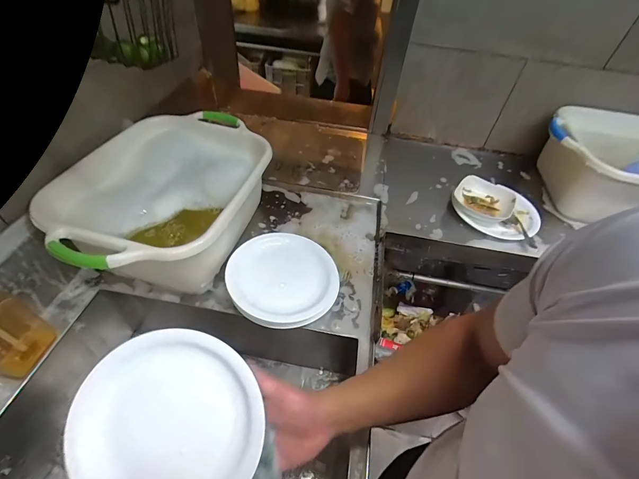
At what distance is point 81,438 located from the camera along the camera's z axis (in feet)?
1.212

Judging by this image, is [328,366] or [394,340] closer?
[328,366]

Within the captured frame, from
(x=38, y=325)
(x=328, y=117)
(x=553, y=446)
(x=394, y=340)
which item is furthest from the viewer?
(x=328, y=117)

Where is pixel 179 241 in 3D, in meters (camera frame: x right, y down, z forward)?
(-0.263, 0.003, 0.582)

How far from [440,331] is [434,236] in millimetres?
454

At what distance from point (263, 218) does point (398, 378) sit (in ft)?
1.760

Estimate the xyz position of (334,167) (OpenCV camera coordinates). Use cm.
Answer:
(4.7, -22.2, 95.9)

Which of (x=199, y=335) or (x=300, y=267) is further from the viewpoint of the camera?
(x=300, y=267)

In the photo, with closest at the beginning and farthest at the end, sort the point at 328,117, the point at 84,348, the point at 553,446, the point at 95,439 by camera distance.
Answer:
the point at 553,446 → the point at 95,439 → the point at 84,348 → the point at 328,117

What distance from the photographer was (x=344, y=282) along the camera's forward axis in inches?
27.47

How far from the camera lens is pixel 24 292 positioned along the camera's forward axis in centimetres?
53.9

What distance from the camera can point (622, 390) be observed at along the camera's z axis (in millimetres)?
159

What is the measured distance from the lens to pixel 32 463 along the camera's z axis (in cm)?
51.9

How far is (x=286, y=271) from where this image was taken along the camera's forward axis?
0.656m

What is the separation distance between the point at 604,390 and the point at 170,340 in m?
0.414

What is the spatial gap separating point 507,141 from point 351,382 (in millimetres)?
1163

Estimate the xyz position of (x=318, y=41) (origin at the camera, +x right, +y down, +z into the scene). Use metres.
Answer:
(-0.010, -1.540, 2.416)

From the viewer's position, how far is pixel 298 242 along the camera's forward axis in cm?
70.8

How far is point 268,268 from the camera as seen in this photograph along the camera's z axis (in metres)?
0.652

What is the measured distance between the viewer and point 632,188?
852mm

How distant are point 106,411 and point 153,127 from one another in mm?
576

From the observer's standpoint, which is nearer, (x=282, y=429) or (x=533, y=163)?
(x=282, y=429)

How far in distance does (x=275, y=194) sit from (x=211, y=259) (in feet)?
1.109
